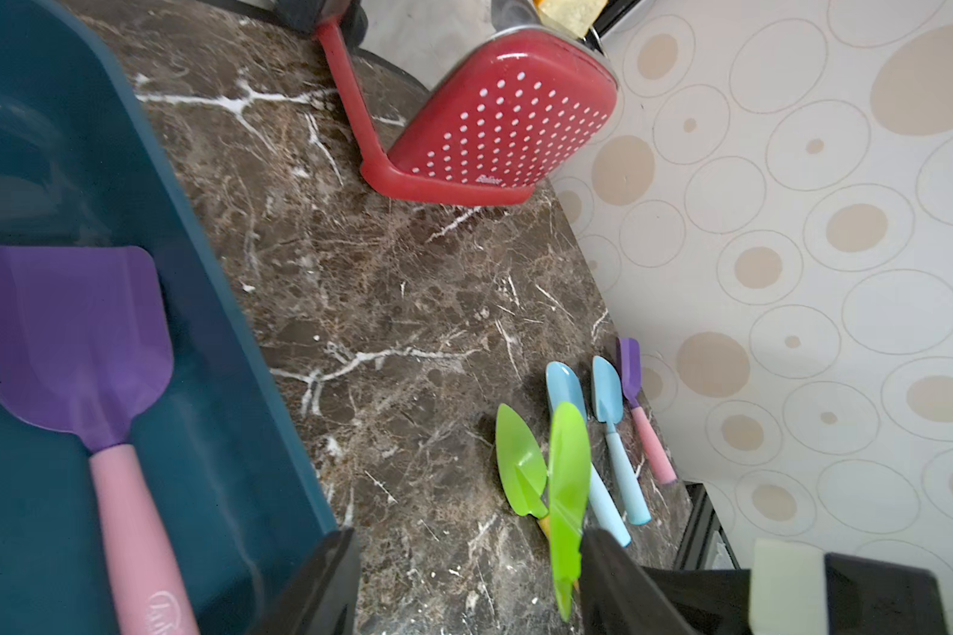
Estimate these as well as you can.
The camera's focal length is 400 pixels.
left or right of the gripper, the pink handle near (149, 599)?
left
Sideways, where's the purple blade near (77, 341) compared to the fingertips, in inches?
7.7 left
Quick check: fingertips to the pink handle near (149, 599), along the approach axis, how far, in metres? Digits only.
0.044
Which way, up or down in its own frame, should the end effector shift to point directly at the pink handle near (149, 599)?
down
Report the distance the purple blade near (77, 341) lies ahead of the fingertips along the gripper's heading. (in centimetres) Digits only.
11.4
